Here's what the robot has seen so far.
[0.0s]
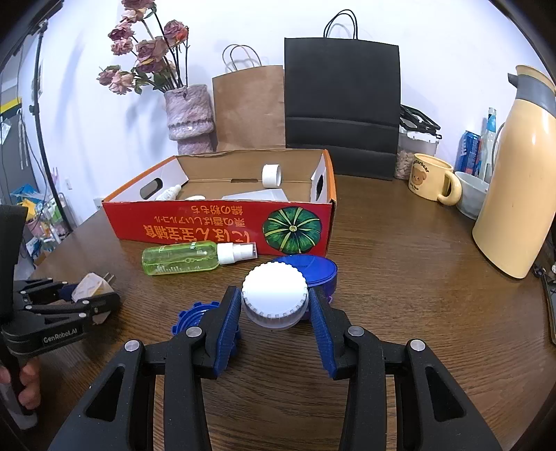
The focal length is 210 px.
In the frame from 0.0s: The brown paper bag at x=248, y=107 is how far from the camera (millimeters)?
It's roughly 459 mm from the lens.
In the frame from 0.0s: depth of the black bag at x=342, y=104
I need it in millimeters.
Estimated at 369 mm.
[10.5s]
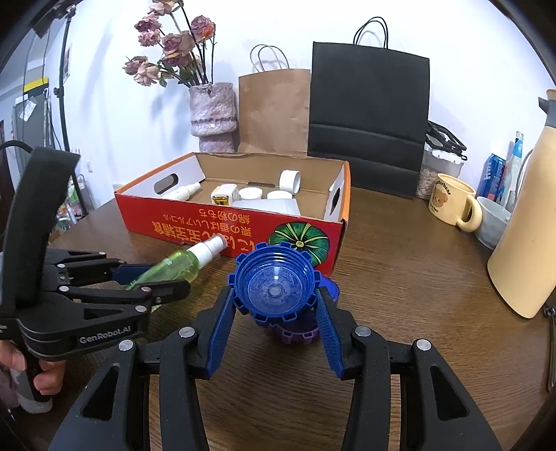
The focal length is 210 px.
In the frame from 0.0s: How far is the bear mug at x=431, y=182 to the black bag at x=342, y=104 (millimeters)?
Roughly 242 mm in a straight line.
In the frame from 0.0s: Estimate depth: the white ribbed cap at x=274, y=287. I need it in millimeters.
Estimated at 114 mm.
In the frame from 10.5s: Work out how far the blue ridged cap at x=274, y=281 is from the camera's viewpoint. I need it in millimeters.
Somewhere near 128 mm.
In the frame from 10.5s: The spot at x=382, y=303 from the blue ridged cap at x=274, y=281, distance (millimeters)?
I'd say 128 mm.
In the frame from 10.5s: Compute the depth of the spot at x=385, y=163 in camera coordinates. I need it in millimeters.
The spot at x=385, y=163 sits about 384 mm away.
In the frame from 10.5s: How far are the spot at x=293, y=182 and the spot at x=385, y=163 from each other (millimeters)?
~211 mm
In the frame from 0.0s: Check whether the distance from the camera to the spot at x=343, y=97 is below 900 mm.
Yes
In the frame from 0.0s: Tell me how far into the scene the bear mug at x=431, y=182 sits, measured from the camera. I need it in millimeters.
That's 329 mm.
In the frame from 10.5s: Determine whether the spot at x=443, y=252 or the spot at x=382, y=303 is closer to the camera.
Looks like the spot at x=382, y=303.
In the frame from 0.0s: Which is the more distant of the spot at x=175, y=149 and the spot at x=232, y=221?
The spot at x=175, y=149 is the farther one.
